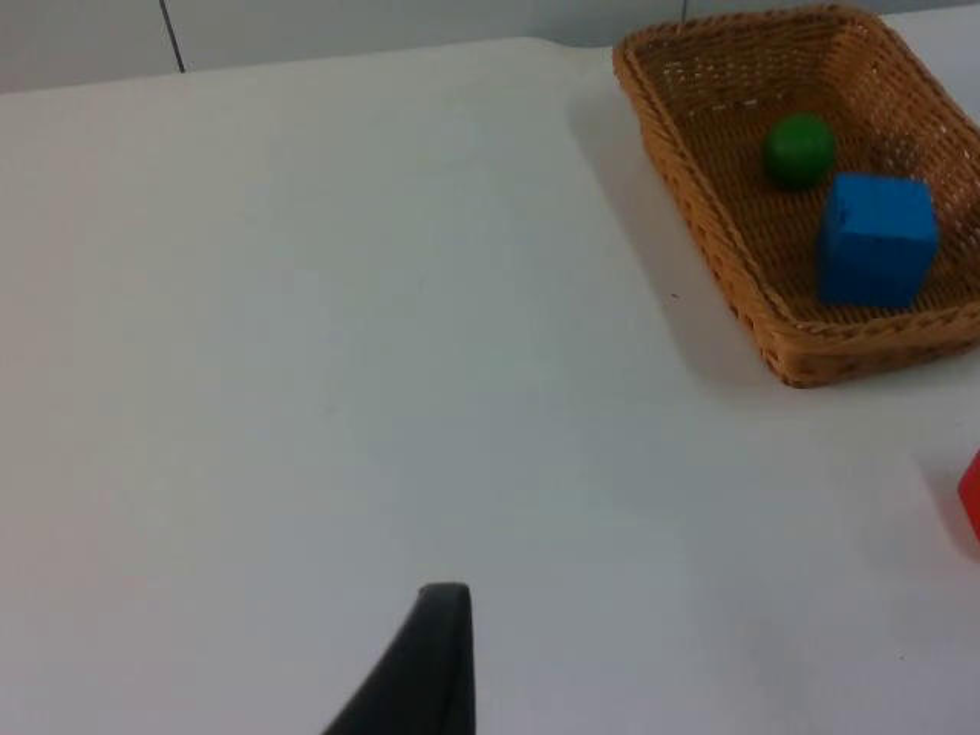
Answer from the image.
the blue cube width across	6.2 centimeters
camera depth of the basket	50.1 centimeters
